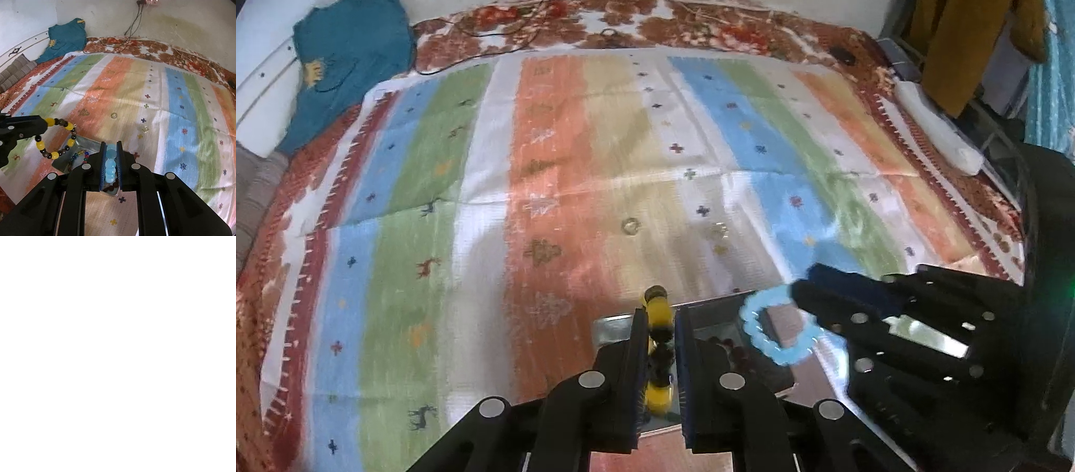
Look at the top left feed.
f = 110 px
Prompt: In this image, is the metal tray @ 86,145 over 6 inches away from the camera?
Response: yep

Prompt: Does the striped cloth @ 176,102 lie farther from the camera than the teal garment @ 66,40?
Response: nope

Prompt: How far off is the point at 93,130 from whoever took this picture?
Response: About 0.314 metres.

